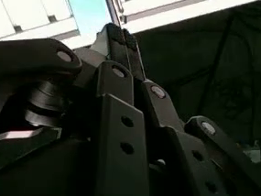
less depth (the disk located at (x=88, y=7) vs the point at (x=156, y=116)) = the point at (x=156, y=116)
less depth (the point at (x=67, y=58) vs the point at (x=108, y=40)) = the point at (x=67, y=58)
less depth (the point at (x=210, y=27) vs the point at (x=57, y=99)) = the point at (x=57, y=99)
range the point at (x=67, y=58) to the disk located at (x=88, y=7) = 9.0 centimeters
the point at (x=55, y=46) depth = 11.6 centimeters
sensor-to-point at (x=68, y=87) distance = 11.2 centimeters
